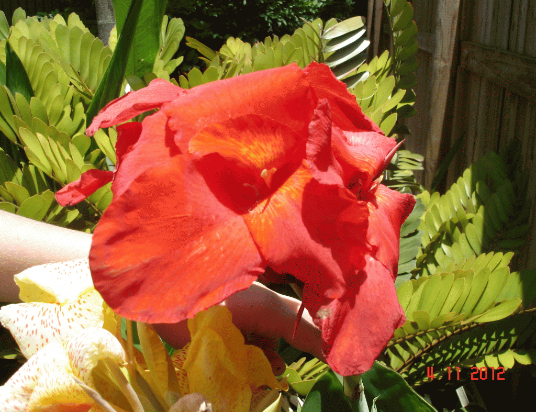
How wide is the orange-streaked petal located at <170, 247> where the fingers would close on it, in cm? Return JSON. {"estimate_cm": 7.5}
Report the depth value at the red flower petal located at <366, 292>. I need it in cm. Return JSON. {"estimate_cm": 32.9}
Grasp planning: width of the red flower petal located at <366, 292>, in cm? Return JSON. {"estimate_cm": 5.0}
